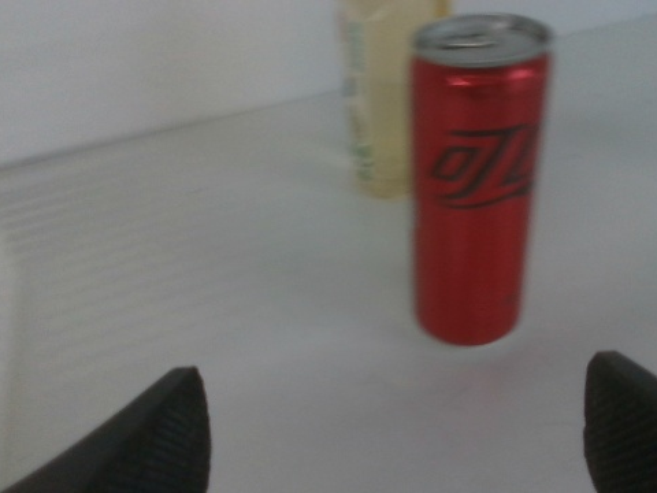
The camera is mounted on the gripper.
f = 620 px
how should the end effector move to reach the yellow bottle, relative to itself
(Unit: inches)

left by 0.1, up by 0.5, forward by 11.5

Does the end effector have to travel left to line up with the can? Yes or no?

No

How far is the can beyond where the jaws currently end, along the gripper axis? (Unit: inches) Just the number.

5.2

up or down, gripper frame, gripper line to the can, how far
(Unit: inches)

up by 0.4

